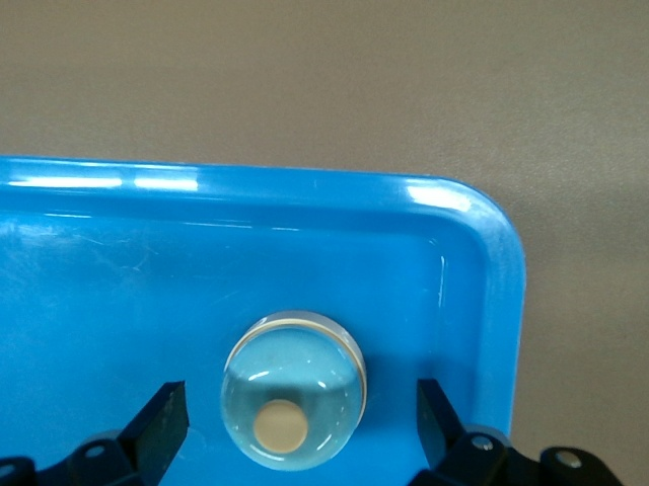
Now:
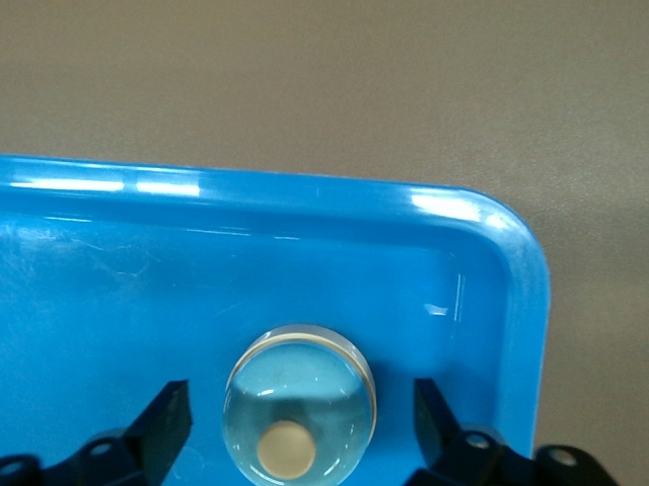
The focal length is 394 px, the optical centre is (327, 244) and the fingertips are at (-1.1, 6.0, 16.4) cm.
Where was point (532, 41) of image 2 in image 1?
[510, 32]
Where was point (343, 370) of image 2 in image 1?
[334, 352]
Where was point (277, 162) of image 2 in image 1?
[267, 156]
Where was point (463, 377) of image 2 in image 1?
[448, 359]
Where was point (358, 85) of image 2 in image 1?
[343, 80]
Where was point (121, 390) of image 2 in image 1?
[125, 379]
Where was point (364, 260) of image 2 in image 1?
[354, 249]
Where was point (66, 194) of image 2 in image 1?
[65, 192]
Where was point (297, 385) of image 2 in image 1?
[290, 367]
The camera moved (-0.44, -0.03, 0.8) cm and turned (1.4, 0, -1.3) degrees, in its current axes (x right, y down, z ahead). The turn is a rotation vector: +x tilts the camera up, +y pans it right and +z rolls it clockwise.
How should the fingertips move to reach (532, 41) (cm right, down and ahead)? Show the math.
Match in image 1: (510, 32)
Lens distortion: small
Corrected for the turn = (510, 32) rotated by (-1.4, 0, 1.3) degrees = (512, 48)
Disparity in x = 512 - 532 = -20 px
Pixels from centre = 512 - 327 = 185 px
Depth = (focal length * move right - pixels from centre * move ahead) / disparity = (394 * (-0.44) - 185 * 0.8) / (-20) = (-173.36 - 148) / (-20) = -321.36 / (-20) = 16.1 cm
Right of the camera ≈ 8.5 cm
Down from the camera ≈ -8.5 cm
Offset = (right, down, depth) - fingertips = (8.5, -8.5, 16.1) - (-1.1, 6.0, 16.4) = (9.6, -14.5, -0.3) cm
Between the fingers? no
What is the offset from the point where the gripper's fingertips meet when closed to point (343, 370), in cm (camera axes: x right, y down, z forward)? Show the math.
Match in image 1: (334, 352)
Lens distortion: small, but the parallax is too slight for a reliable depth
Estimated depth ≈ 14.7 cm
Right of the camera = (x - centre x) * depth / focal length = (343 - 327) * 14.7 / 394 = 0.6 cm
Down from the camera = (y - centre y) * depth / focal length = (370 - 244) * 14.7 / 394 = 4.7 cm
Offset = (right, down, depth) - fingertips = (0.6, 4.7, 14.7) - (-1.1, 6.0, 16.4) = (1.7, -1.3, -1.7) cm
Between the fingers? maybe
